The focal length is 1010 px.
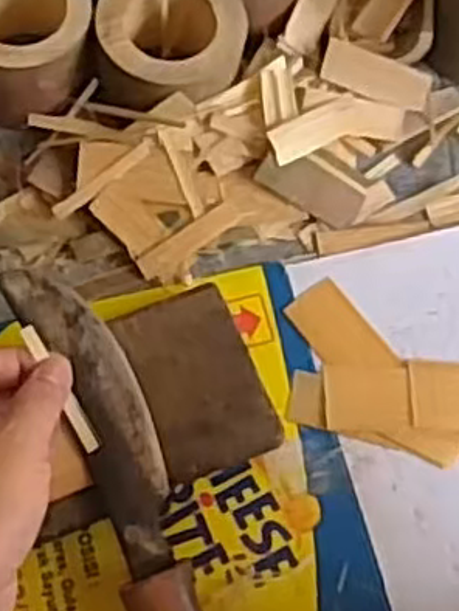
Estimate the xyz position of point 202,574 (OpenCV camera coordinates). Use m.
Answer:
(-0.016, 0.154, 0.579)

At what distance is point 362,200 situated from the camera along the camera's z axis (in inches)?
26.29

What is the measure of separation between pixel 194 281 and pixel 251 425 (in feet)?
0.351

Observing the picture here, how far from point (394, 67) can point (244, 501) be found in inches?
12.33

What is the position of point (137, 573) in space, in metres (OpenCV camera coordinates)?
(-0.049, 0.143, 0.540)

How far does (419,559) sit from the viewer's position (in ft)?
1.964

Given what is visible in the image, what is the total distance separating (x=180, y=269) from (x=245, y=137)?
0.095 meters

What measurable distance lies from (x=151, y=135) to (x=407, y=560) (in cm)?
30.2

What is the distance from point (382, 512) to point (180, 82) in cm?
28.8

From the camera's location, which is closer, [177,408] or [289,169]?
[177,408]

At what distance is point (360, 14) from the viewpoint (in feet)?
2.298

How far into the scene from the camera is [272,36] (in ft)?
2.286

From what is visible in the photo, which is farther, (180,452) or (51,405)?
(180,452)

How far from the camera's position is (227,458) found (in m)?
0.578

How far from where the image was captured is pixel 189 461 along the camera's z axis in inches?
22.68

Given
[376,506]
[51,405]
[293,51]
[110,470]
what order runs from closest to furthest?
[51,405] < [110,470] < [376,506] < [293,51]

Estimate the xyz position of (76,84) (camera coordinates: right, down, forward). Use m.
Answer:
(-0.100, -0.144, 0.658)

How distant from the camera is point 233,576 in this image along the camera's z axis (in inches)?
22.87

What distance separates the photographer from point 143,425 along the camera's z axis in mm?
561

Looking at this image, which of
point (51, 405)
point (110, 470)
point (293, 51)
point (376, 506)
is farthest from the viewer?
point (293, 51)

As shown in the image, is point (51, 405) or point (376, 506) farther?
point (376, 506)

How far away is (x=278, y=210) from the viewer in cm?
67.0

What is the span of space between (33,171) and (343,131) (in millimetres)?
205
